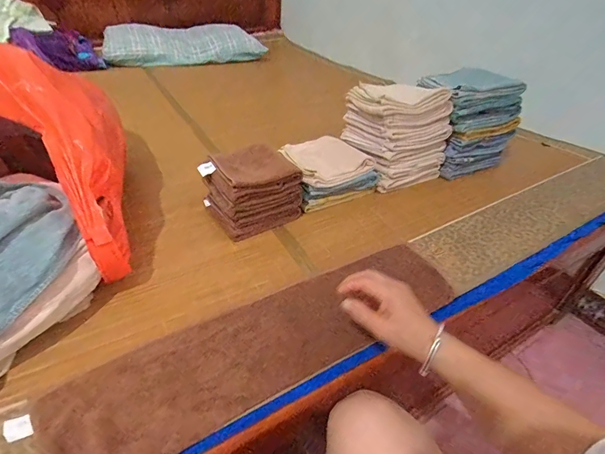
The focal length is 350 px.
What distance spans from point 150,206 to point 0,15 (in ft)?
4.049

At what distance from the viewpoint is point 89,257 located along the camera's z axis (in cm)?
47.0

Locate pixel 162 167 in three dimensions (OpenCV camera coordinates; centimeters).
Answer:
(-33.3, -14.2, 82.3)

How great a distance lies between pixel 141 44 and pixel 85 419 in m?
1.530

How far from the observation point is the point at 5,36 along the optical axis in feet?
4.212

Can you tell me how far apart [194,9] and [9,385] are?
1.881 meters

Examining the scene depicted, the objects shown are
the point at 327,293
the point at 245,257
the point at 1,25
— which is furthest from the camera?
the point at 1,25

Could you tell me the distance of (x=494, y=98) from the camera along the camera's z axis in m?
0.702

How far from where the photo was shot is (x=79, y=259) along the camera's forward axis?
46.1cm

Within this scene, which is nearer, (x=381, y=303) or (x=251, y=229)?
(x=381, y=303)

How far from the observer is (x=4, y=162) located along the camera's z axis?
1.783 ft

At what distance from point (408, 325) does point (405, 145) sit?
434 millimetres

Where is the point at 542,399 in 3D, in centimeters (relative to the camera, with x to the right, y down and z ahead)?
(24.6, 17.7, 35.6)

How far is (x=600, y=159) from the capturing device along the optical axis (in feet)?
2.750

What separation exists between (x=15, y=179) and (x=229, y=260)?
34.6 cm

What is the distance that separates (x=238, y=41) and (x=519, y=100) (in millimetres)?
1235

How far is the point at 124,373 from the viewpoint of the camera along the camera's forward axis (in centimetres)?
42.6

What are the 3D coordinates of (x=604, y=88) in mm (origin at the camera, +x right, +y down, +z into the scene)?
(517, -238, 596)

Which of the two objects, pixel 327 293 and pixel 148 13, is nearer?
pixel 327 293

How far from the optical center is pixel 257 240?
628 millimetres

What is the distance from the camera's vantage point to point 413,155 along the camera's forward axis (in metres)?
0.742

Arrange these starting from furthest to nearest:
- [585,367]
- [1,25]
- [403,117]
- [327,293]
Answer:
[1,25] → [585,367] → [403,117] → [327,293]

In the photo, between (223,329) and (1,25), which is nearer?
(223,329)
